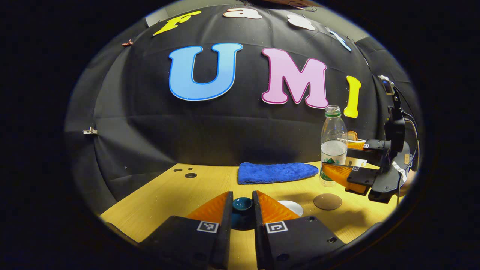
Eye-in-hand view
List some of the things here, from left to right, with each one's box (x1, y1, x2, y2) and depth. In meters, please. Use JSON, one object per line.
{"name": "blue letter U", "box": [169, 43, 243, 100], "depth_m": 0.384}
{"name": "blue cloth", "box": [238, 162, 319, 184], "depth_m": 0.446}
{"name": "pink letter M", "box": [262, 48, 328, 109], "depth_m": 0.391}
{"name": "white round coaster", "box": [278, 200, 303, 217], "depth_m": 0.196}

